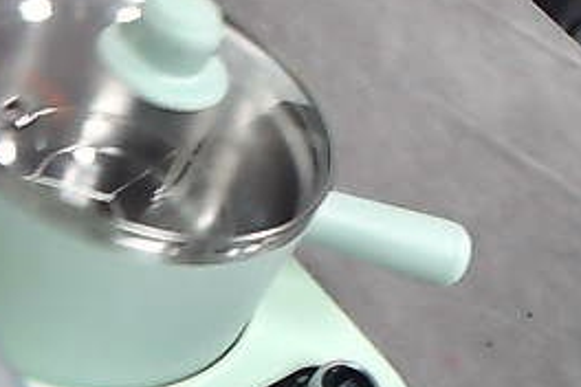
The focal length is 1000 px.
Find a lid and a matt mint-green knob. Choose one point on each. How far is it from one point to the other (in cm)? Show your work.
Lid: pixel (100, 89), depth ~ 37.3 cm
Matt mint-green knob: pixel (159, 51), depth ~ 36.4 cm
Difference across the image ~ 2.7 cm
Depth difference = 37.3 - 36.4 = 0.9 cm
Straight-line distance = sqrt(difference across the image**2 + depth difference**2) = sqrt(2.7**2 + 0.9**2) = 2.8 cm
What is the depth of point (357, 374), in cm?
44.4
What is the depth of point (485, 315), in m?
0.639
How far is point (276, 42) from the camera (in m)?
0.737
